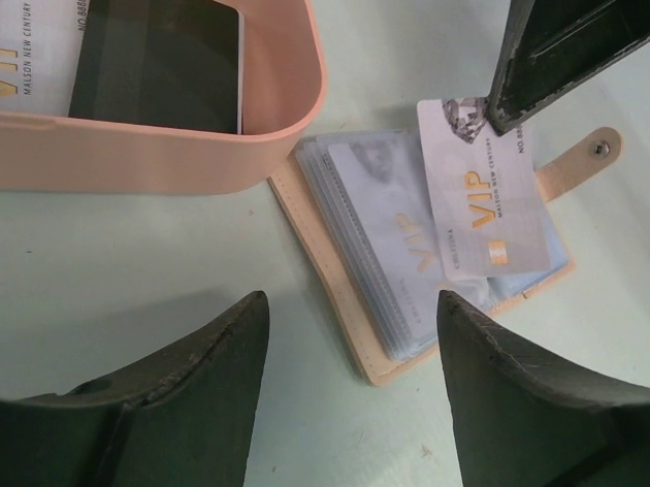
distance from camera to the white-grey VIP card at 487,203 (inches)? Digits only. 8.3
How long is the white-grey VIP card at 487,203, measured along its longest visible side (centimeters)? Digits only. 8.5
